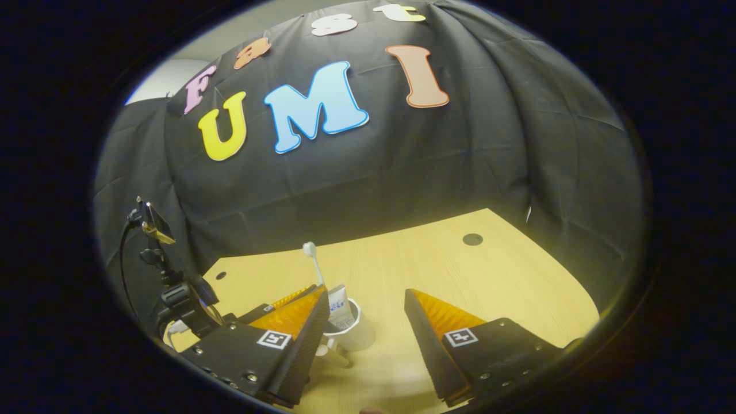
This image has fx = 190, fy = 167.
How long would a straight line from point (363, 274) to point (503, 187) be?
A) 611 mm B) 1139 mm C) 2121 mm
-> A)
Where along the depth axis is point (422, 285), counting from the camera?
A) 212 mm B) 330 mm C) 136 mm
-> B)
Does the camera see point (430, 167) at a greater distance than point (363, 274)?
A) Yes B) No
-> A)
